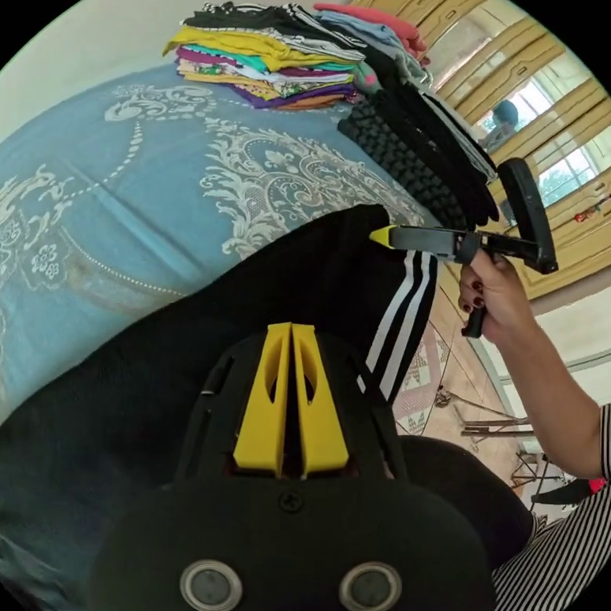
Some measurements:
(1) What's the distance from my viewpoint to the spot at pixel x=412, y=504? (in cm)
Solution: 3.9
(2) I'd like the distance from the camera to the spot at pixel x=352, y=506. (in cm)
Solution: 4.0
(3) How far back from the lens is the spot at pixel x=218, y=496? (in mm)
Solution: 40
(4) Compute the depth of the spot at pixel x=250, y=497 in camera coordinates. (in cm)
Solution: 4.1
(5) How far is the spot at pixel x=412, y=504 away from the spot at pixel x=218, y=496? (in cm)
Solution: 5.2
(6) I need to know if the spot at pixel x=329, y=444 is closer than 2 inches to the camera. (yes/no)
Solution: No.
